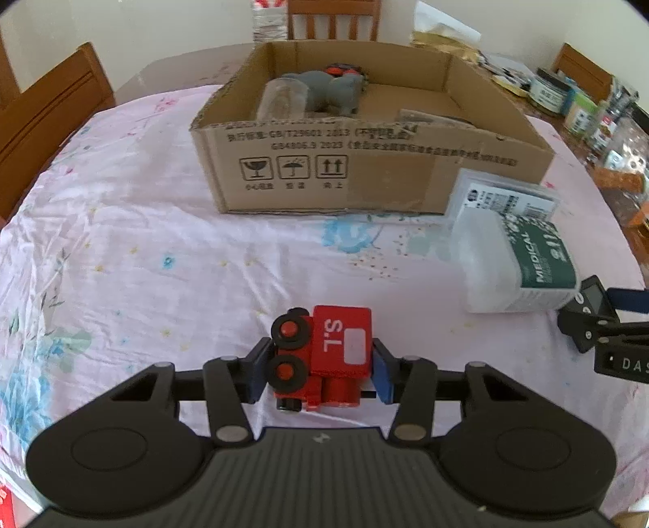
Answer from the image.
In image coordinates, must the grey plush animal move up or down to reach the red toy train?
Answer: down
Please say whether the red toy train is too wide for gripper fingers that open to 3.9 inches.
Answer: no
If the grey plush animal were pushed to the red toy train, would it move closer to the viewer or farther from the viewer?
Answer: closer
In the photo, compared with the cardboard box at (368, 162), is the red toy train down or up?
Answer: down
